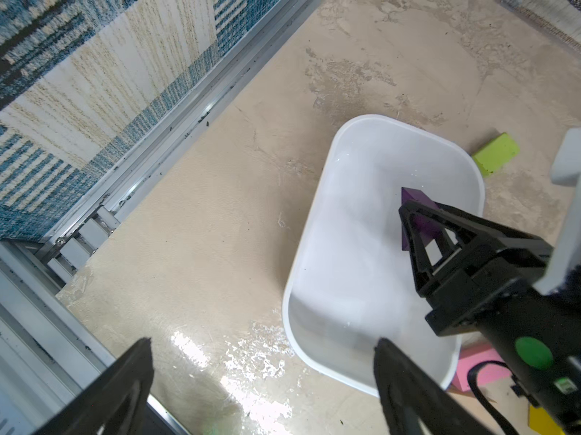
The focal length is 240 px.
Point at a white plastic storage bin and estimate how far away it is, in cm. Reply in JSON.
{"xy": [352, 301], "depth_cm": 28.0}
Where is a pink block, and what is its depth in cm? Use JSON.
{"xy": [478, 354], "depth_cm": 26.3}
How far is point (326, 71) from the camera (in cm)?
33.8
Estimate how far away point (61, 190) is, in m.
0.302
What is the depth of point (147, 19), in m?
0.252
